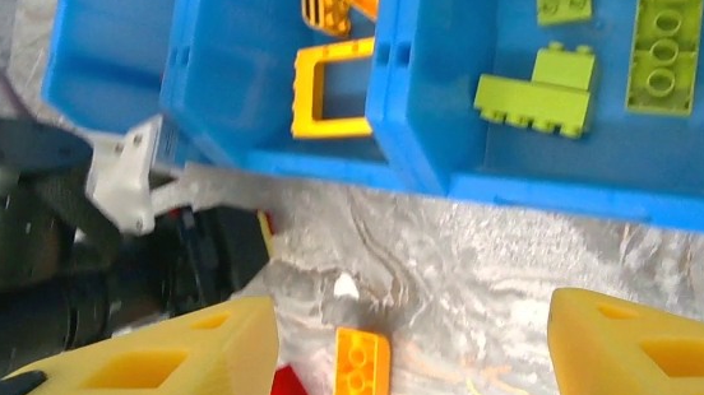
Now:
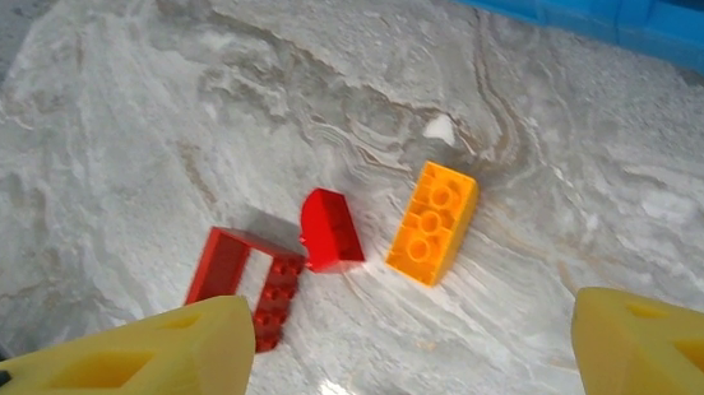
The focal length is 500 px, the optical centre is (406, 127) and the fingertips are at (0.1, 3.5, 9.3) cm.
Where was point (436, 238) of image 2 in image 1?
[364, 392]
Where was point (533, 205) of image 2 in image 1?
[434, 336]
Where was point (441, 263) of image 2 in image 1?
out of view
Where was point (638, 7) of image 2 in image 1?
[436, 187]
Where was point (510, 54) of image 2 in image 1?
[379, 205]
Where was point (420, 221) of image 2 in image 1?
[348, 381]
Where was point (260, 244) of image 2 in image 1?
out of view
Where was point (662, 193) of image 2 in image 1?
[524, 301]
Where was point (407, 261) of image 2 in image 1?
out of view
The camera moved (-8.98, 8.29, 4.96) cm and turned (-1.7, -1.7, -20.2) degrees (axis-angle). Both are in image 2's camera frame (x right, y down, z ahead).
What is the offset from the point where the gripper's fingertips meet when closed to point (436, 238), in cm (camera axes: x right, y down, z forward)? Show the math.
Same point in image 1: (364, 392)
Lens distortion: small
Without the rotation = (364, 392) rotated by (1.7, 1.7, 20.2) degrees = (295, 345)
Parallax in x = 295 − 436 = -141 px
Pixels from centre = 295 − 406 = -111 px
Depth = (focal length × move right − pixels from centre × move ahead) / parallax = (500 × (-8.98) − (-111) × 4.96) / (-141) = (-4490 − (-550.56)) / (-141) = -3939.44 / (-141) = 27.9 cm
Right of the camera = (x − centre x) × depth / focal length = (436 − 406) × 27.9 / 500 = 1.7 cm
Down from the camera = (y − centre y) × depth / focal length = (238 − 127) × 27.9 / 500 = 6.2 cm
Offset = (right, down, depth) − fingertips = (1.7, 6.2, 27.9) − (0.1, 3.5, 9.3) = (1.6, 2.7, 18.6) cm
Between the fingers? no
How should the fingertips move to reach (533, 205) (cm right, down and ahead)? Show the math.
Same point in image 1: (434, 336)
Lens distortion: small
Without the rotation = (434, 336) rotated by (1.7, 1.7, 20.2) degrees = (378, 318)
Parallax in x = 378 − 533 = -155 px
Pixels from centre = 378 − 406 = -28 px
Depth = (focal length × move right − pixels from centre × move ahead) / parallax = (500 × (-8.98) − (-28) × 4.96) / (-155) = (-4490 − (-138.88)) / (-155) = -4351.12 / (-155) = 28.1 cm
Right of the camera = (x − centre x) × depth / focal length = (533 − 406) × 28.1 / 500 = 7.1 cm
Down from the camera = (y − centre y) × depth / focal length = (205 − 127) × 28.1 / 500 = 4.4 cm
Offset = (right, down, depth) − fingertips = (7.1, 4.4, 28.1) − (0.1, 3.5, 9.3) = (7.0, 0.9, 18.8) cm
Between the fingers? no
